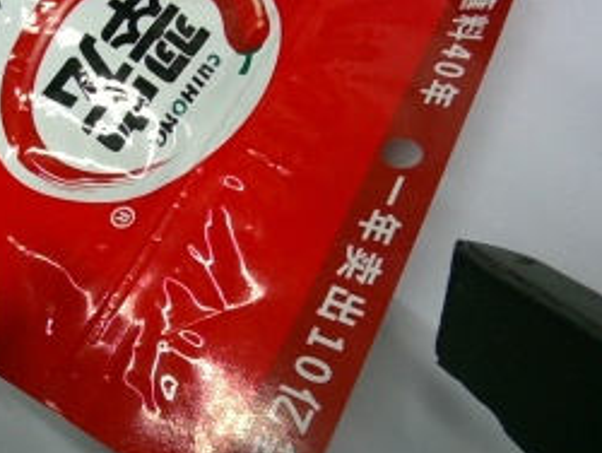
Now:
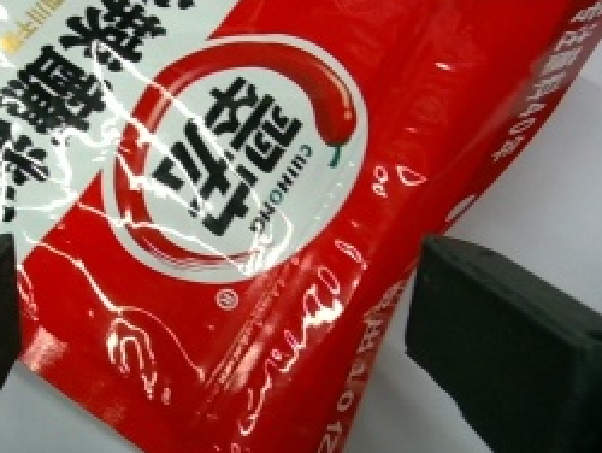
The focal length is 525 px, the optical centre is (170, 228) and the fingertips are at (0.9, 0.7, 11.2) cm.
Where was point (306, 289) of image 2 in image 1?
[212, 199]
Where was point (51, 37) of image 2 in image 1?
out of view
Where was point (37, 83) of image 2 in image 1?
out of view
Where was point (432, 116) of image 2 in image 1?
[351, 22]
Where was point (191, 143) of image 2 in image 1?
[86, 57]
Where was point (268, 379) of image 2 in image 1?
[169, 298]
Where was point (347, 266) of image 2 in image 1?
[260, 173]
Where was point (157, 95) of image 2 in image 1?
[51, 9]
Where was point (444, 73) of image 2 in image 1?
out of view
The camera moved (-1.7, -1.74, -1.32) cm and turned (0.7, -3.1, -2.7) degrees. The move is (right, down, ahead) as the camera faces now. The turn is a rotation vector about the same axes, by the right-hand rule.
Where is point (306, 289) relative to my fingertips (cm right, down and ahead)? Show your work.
In image 1: (212, 199)
Lens distortion: small
Without the rotation = (212, 199) rotated by (-0.7, 3.1, 2.7) degrees = (242, 208)
Disparity in y = 208 - 289 = -81 px
Pixels from centre = 208 - 228 = -20 px
Depth = (focal length * move down - pixels from centre * move ahead) / disparity = (525 * (-1.74) - (-20) * (-1.32)) / (-81) = (-913.5 - 26.4) / (-81) = -939.9 / (-81) = 11.6 cm
Right of the camera = (x - centre x) * depth / focal length = (306 - 170) * 11.6 / 525 = 3.0 cm
Down from the camera = (y - centre y) * depth / focal length = (289 - 228) * 11.6 / 525 = 1.3 cm
Offset = (right, down, depth) - fingertips = (3.0, 1.3, 11.6) - (0.9, 0.7, 11.2) = (2.1, 0.6, 0.4) cm
Is that point where the fingertips would close? maybe
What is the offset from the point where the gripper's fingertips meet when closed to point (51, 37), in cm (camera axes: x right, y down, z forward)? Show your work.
In image 1: out of view, so can't triangulate
Depth by eye: about 15.6 cm
Right of the camera = (x - centre x) * depth / focal length = (51 - 170) * 15.6 / 525 = -3.5 cm
Down from the camera = (y - centre y) * depth / focal length = (37 - 228) * 15.6 / 525 = -5.7 cm
Offset = (right, down, depth) - fingertips = (-3.5, -5.7, 15.6) - (0.9, 0.7, 11.2) = (-4.4, -6.4, 4.4) cm
Is that point where the fingertips would close? no
